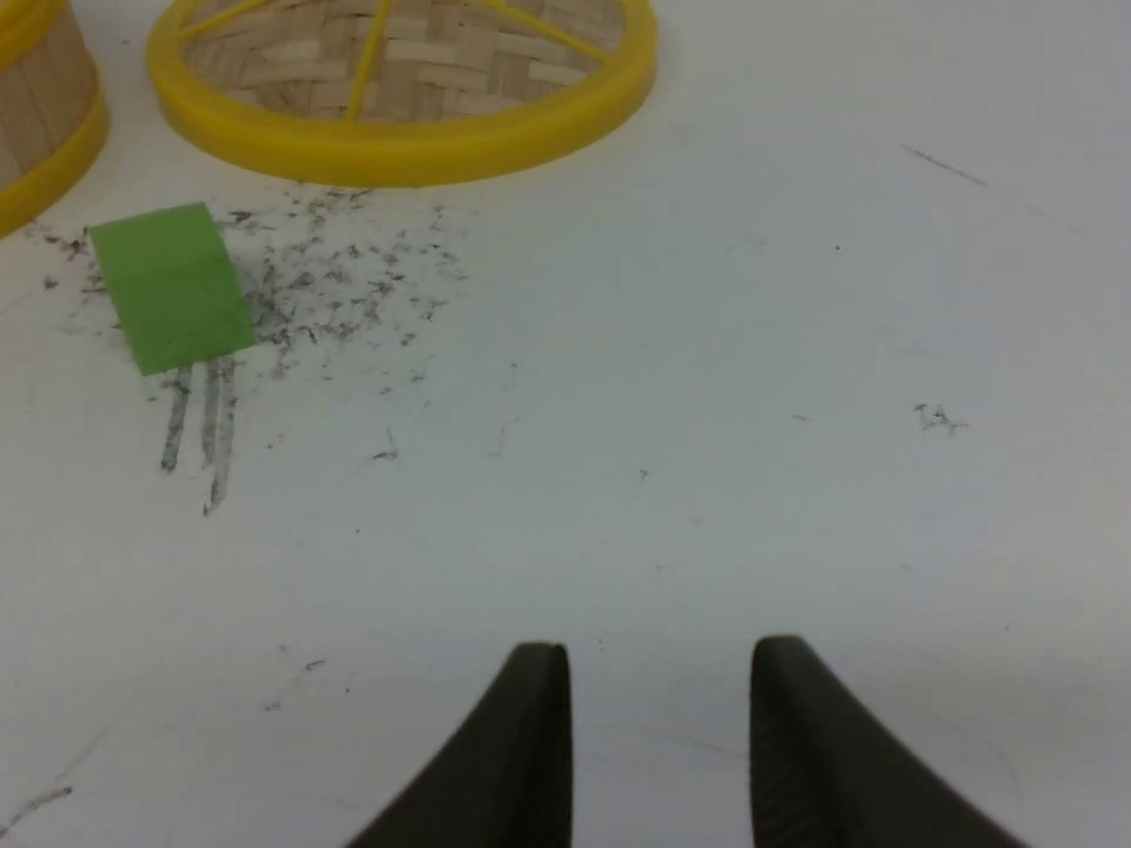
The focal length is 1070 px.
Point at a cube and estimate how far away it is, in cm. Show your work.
Pixel: (160, 249)
Endpoints: (148, 214), (198, 361)
Apparent size = sqrt((198 - 148)^2 + (361 - 214)^2) = 155 px
Real size ≈ 4.6 cm
Depth = focal length * real size / apparent size = 1070 * 4.6 / 155 = 31.8 cm
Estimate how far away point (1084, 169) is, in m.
0.42
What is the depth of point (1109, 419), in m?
0.31
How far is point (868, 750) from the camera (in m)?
0.09
